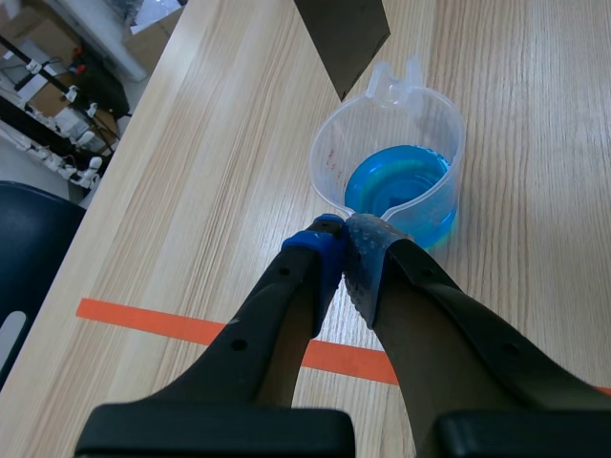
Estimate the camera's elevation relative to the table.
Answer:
260 millimeters.
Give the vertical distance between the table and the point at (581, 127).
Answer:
0 millimeters.
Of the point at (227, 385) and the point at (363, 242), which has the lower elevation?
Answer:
The point at (363, 242).
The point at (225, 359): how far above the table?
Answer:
203 millimeters.
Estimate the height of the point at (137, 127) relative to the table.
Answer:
0 millimeters.
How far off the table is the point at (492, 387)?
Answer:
187 millimeters.
